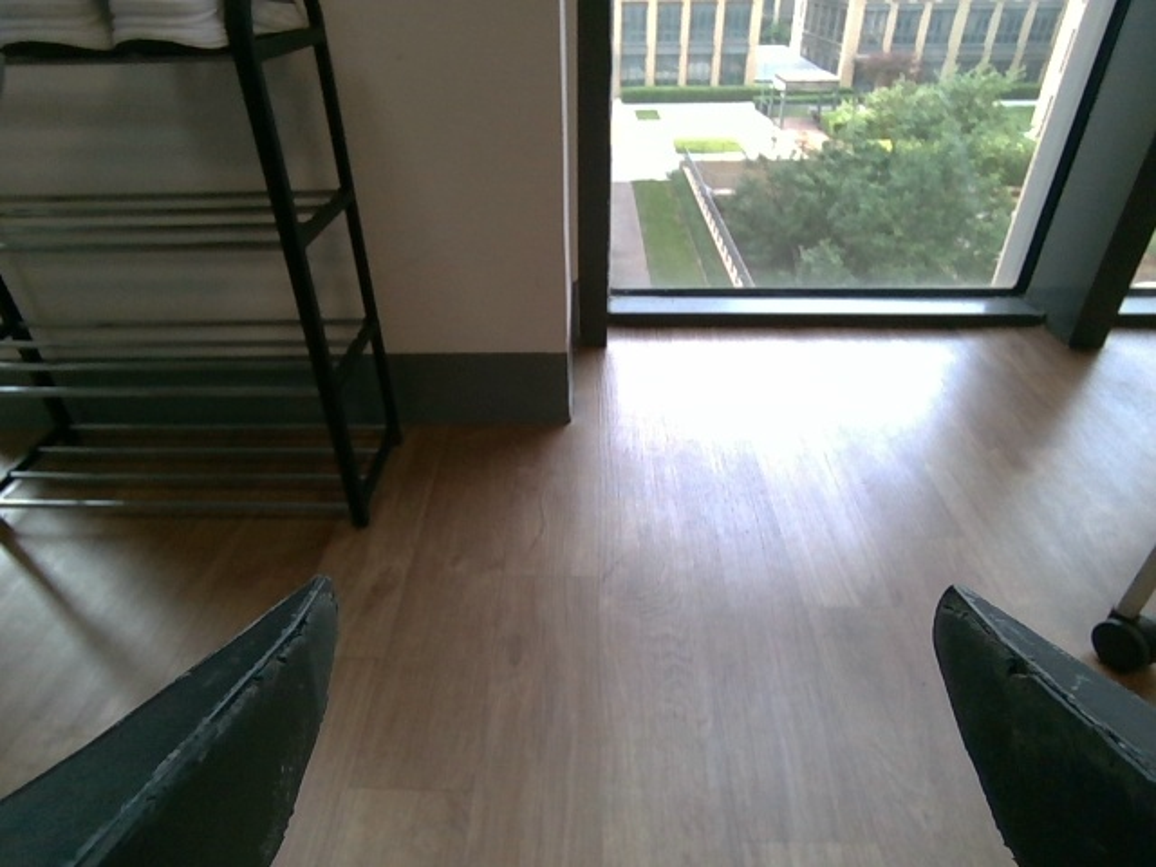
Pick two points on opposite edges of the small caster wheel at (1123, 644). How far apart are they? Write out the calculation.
Real span ≈ 5.6 cm
Opposite edges: (1123, 618), (1123, 672)
Span in pixels = 672 - 618 = 54 px
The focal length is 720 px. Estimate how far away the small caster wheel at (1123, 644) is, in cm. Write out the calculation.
Depth = focal length · real span / span in pixels = 720 · 5.6 / 54 = 74.7 cm
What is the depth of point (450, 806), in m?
0.604
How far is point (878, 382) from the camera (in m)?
1.224
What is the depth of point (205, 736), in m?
0.069
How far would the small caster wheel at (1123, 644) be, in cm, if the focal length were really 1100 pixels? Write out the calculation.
Depth = focal length · real span / span in pixels = 1100 · 5.6 / 54 = 114.1 cm
